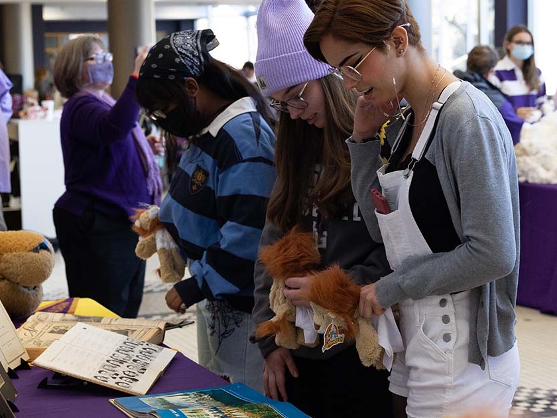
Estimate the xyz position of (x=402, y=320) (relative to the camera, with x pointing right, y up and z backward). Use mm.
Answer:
(232, -208, -1482)

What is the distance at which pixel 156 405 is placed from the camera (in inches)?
56.7

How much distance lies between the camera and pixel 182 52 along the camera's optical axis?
202cm

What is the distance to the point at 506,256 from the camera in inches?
51.5

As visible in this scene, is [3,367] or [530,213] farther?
[530,213]

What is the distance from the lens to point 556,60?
9.46m

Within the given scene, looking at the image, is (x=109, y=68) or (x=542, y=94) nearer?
(x=109, y=68)

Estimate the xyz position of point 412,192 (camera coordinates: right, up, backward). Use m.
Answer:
(0.24, 0.03, -1.40)

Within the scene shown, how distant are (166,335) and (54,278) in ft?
6.29

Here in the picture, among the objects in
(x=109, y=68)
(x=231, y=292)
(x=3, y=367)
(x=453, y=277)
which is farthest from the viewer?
(x=109, y=68)

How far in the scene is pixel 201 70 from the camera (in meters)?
2.04

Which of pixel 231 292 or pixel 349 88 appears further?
pixel 231 292

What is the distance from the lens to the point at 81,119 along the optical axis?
121 inches

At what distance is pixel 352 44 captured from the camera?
138cm

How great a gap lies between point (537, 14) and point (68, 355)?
896 centimetres

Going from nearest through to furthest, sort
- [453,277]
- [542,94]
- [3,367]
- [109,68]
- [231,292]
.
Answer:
[453,277], [3,367], [231,292], [109,68], [542,94]

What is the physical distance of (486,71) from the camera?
20.9 feet

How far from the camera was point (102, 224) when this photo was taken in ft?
10.1

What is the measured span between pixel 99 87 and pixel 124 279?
829 millimetres

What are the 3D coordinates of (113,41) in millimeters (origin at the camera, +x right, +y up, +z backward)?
(-2141, 2176, -10162)

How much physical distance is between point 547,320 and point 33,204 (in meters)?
4.23

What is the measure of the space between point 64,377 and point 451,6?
11.4m

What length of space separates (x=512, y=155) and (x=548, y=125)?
3.75 m
